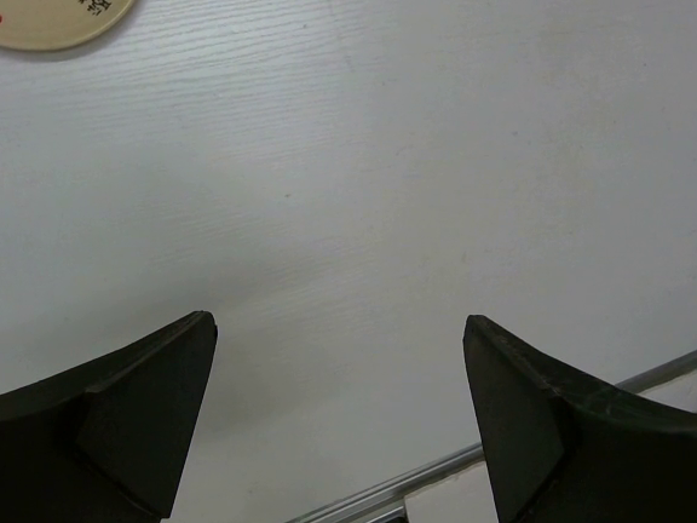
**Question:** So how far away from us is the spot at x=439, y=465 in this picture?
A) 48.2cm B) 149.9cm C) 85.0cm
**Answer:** A

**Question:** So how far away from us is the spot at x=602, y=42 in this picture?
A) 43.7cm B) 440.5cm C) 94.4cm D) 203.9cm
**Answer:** A

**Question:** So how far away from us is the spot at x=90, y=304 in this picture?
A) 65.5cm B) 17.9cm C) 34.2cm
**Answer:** C

